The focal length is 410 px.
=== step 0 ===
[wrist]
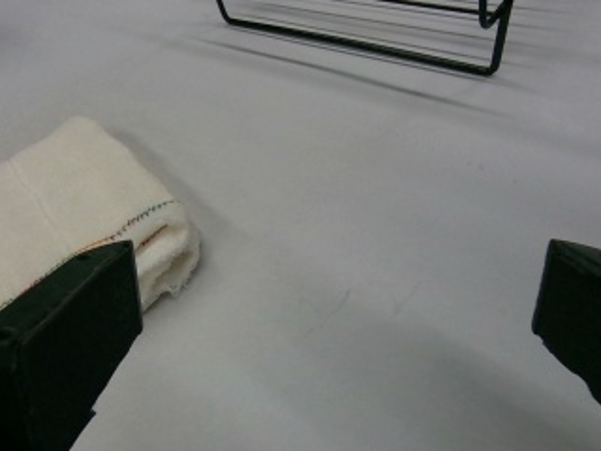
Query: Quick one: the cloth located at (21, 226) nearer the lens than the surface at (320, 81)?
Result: Yes
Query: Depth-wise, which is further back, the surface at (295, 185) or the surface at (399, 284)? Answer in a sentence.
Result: Checking the surface at (295, 185) against the surface at (399, 284), the farther from the camera turns out to be the surface at (295, 185).
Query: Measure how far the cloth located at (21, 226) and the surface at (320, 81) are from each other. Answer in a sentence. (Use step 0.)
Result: The vector from the cloth located at (21, 226) to the surface at (320, 81) has a length of 0.170 meters.
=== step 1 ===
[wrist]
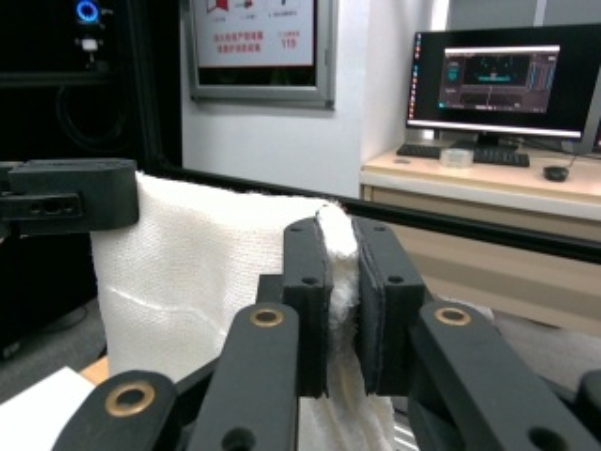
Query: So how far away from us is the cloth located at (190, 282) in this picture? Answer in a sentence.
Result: Judging by eye, the cloth located at (190, 282) is 0.160 meters from the camera.
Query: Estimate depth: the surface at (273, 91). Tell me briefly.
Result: The depth of the surface at (273, 91) is 1.411 meters.
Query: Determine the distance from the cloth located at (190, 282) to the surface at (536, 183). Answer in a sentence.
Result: The actual distance between the cloth located at (190, 282) and the surface at (536, 183) is close to 1.233 meters.
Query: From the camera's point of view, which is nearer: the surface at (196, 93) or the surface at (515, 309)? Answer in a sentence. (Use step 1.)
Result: In the depth comparison of the surface at (196, 93) and the surface at (515, 309), the closer one is the surface at (515, 309).
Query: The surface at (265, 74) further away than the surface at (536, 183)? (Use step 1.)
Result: Yes
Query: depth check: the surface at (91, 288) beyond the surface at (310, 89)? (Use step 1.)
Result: Yes
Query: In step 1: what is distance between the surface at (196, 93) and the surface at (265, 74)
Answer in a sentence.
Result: Going straight from the surface at (196, 93) to the surface at (265, 74) covers 0.335 meters.
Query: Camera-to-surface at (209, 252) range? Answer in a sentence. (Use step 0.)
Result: The camera's distance to the surface at (209, 252) comes out to 0.175 meters.
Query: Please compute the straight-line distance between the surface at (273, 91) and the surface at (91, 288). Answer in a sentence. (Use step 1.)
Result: In the real scene, the surface at (273, 91) and the surface at (91, 288) are separated by 1.182 meters, point to point.
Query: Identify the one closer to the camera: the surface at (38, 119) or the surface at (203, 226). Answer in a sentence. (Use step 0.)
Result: Checking the surface at (38, 119) against the surface at (203, 226), the one with less depth is the surface at (203, 226).
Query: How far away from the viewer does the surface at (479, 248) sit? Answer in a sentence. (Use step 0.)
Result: The z-distance from the camera to the surface at (479, 248) is 0.150 meters.
